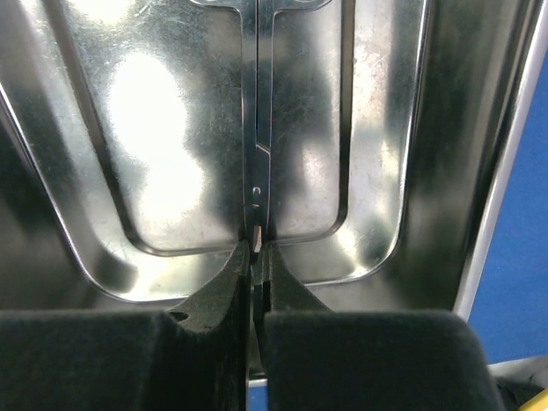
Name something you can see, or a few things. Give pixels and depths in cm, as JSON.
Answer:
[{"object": "shallow rectangular steel tray", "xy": [385, 125], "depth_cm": 13.4}]

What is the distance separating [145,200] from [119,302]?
56mm

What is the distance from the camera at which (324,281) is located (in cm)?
16.4

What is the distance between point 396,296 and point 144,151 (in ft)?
0.401

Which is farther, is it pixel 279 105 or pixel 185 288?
pixel 185 288

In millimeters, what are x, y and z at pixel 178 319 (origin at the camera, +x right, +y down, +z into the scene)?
(-20, 24, 72)

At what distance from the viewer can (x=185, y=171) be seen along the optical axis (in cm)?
13.6

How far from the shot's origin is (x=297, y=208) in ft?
0.491

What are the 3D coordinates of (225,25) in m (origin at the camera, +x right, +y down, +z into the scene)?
(-0.016, -0.058, 0.111)

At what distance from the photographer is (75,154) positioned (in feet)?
0.426

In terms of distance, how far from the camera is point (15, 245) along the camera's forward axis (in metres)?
0.128

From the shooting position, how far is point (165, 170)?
13.6 centimetres

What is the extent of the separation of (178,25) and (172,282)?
0.109 meters

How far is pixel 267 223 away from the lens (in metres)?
0.151

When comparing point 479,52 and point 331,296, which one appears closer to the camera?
point 479,52

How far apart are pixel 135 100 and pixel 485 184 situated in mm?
118

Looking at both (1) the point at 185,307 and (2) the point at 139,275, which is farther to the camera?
(2) the point at 139,275

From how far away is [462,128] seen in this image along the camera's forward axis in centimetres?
11.0
